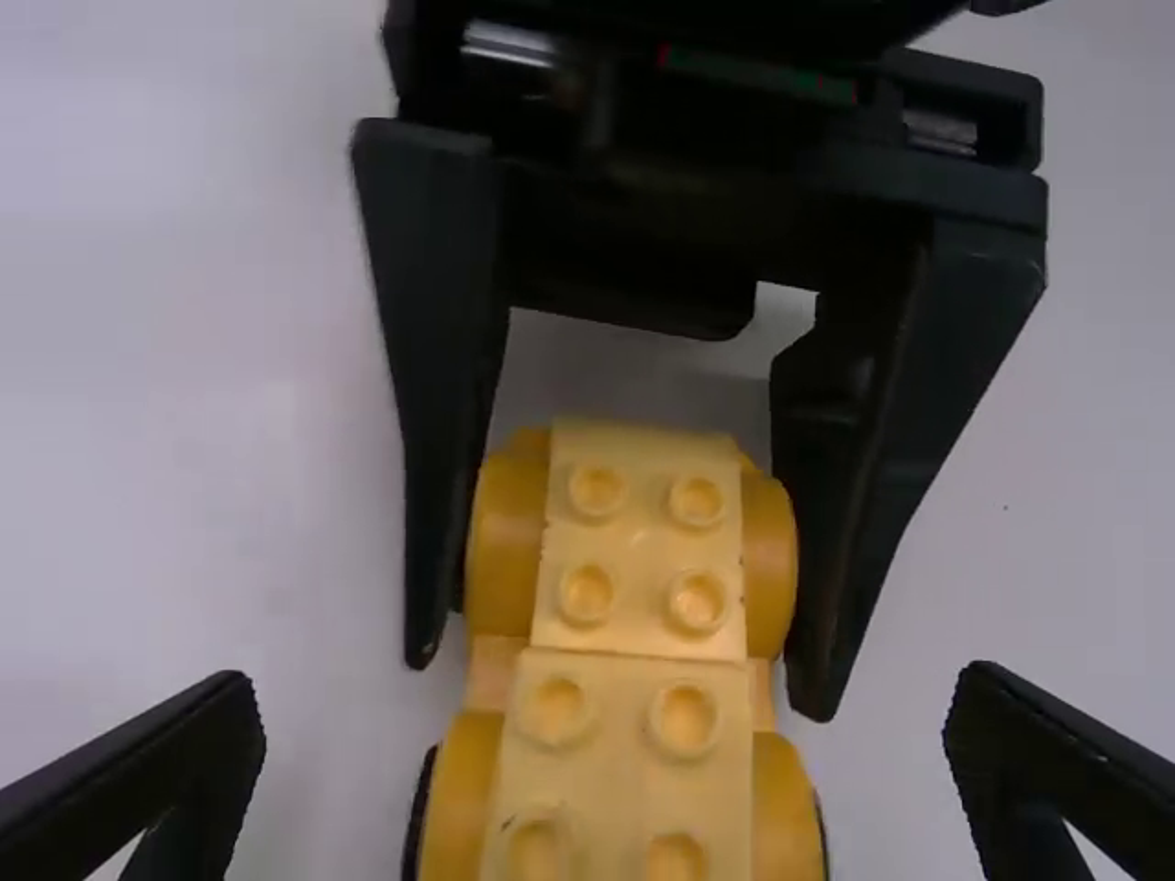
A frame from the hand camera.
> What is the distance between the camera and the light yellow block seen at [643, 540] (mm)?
112 mm
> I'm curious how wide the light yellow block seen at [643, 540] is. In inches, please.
1.2 in
